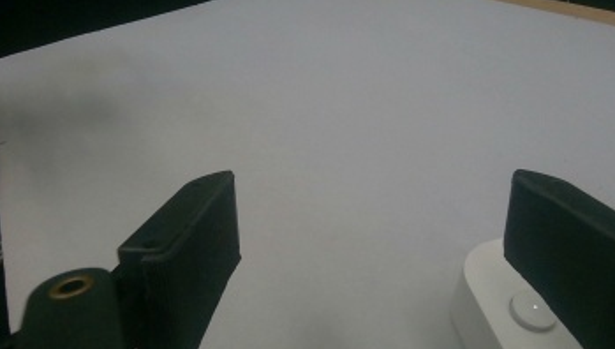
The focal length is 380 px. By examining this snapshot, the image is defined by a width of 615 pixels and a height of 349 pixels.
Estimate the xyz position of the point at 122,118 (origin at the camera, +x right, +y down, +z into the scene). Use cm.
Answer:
(-14.8, -4.5, 31.5)

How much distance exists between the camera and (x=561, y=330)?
0.382 ft

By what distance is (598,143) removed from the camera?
22.8 centimetres

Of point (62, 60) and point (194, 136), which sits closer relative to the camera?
point (194, 136)

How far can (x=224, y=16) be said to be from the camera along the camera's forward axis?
488 mm

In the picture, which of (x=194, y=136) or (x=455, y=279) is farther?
(x=194, y=136)

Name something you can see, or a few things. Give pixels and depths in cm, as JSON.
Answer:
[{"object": "power strip", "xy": [496, 319], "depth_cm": 12.2}]

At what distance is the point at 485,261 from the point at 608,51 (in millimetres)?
302

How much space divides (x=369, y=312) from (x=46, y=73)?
408 millimetres

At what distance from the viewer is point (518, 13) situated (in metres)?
0.41

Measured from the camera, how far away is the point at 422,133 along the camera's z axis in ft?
0.84

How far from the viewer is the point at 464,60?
33.2 centimetres

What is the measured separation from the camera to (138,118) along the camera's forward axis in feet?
1.03

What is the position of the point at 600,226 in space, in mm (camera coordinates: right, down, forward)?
(52, 9, 65)

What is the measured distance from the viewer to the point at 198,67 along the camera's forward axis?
37.7 centimetres

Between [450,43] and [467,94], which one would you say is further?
[450,43]

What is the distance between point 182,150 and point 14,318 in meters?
0.13

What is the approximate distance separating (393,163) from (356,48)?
181 mm
